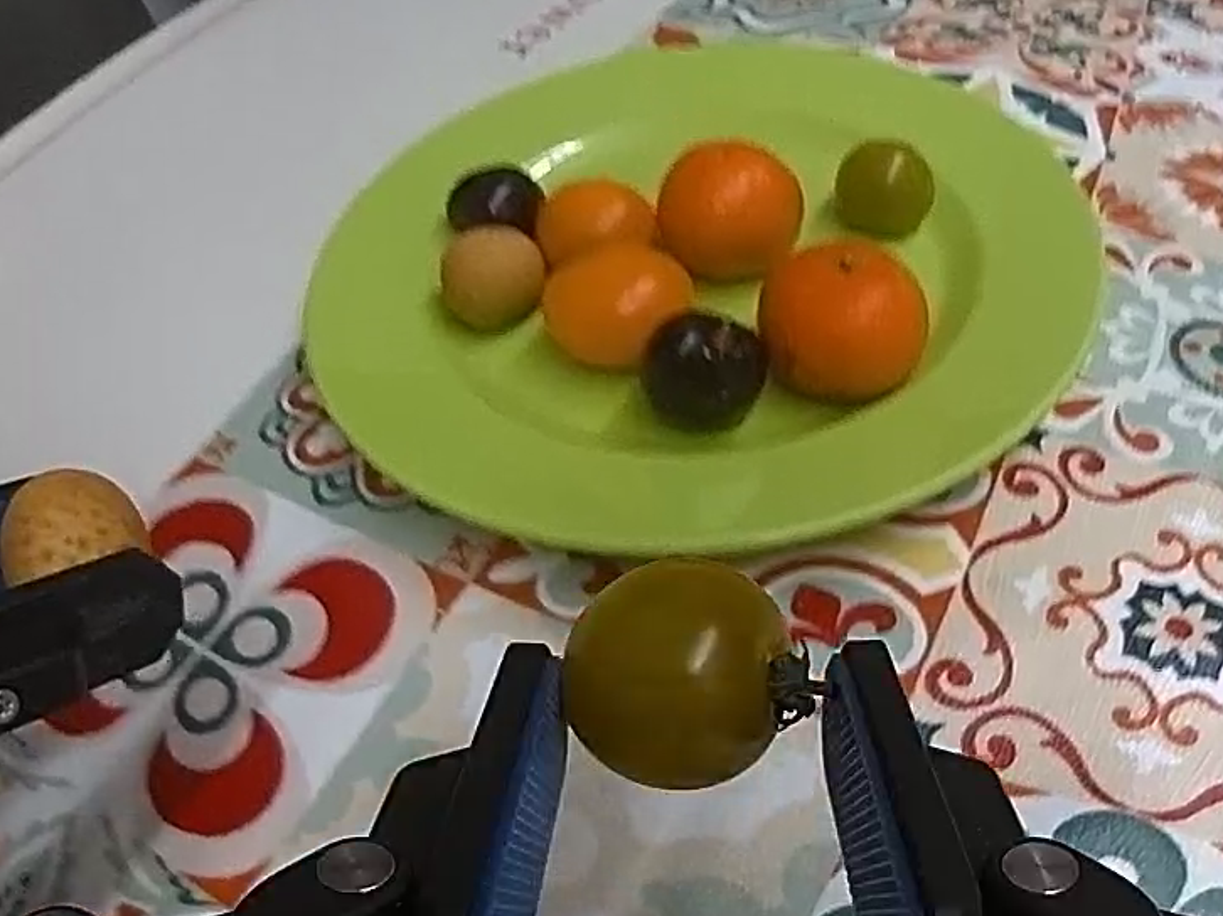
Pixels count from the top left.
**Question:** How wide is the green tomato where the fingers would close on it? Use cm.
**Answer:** 2.8

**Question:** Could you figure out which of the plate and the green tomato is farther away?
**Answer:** plate

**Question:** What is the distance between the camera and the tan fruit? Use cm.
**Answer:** 13.5

